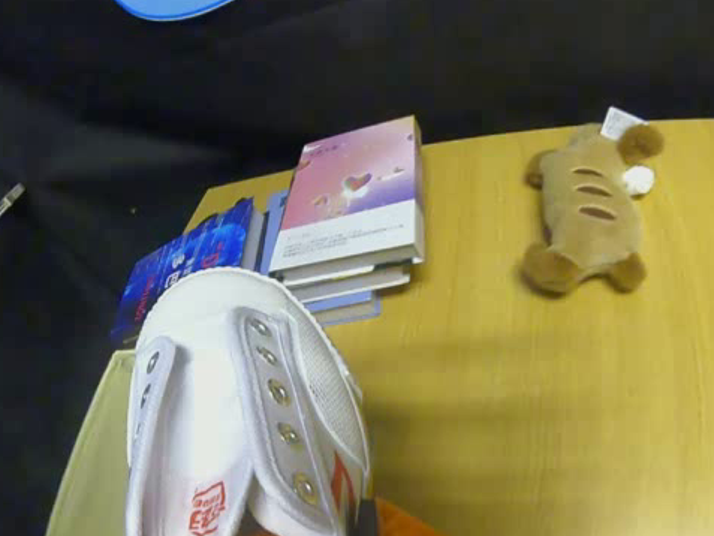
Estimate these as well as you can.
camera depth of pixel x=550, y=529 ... 0.31 meters
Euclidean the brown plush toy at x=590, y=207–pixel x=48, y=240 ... 1.13 meters
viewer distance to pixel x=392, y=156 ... 0.58 meters
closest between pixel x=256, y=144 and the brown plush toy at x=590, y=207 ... the brown plush toy at x=590, y=207
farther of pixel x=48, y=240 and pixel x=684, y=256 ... pixel x=48, y=240
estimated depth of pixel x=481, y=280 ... 0.51 meters
